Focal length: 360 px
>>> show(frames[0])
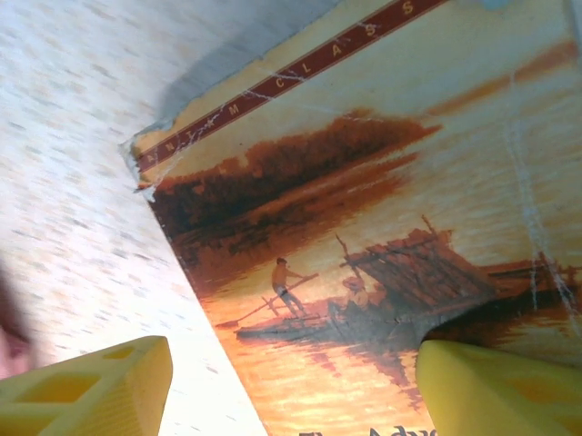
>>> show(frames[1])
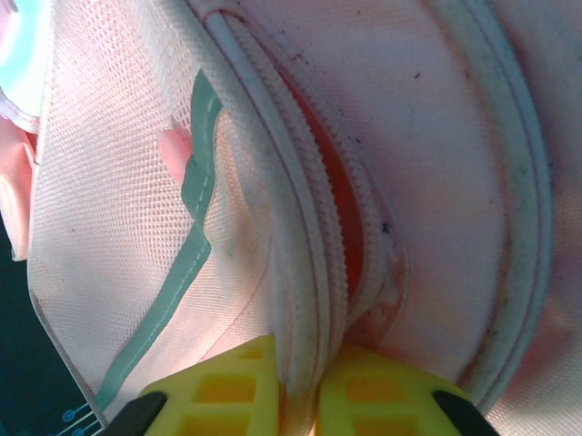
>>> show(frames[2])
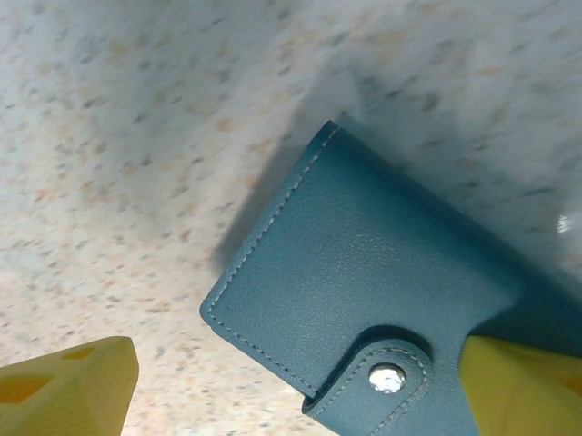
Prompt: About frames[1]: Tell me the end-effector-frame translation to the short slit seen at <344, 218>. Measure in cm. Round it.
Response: Move 1cm to the right, 4cm up and 0cm back.

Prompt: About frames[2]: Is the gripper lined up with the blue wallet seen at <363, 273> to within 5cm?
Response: yep

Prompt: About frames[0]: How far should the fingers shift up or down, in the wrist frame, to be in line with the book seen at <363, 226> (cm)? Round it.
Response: Nudge it 3cm up.

